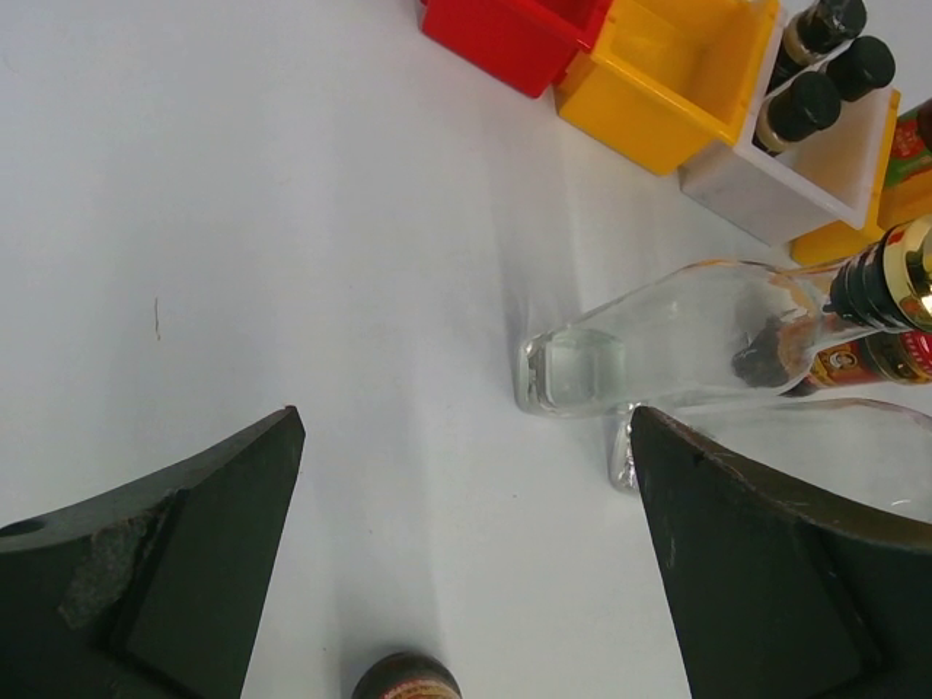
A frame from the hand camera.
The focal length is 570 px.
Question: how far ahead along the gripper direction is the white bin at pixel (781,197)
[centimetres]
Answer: 27.9

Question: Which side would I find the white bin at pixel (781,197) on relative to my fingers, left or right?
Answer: right

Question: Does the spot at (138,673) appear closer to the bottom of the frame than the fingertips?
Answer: yes

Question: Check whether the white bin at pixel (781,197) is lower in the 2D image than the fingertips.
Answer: no

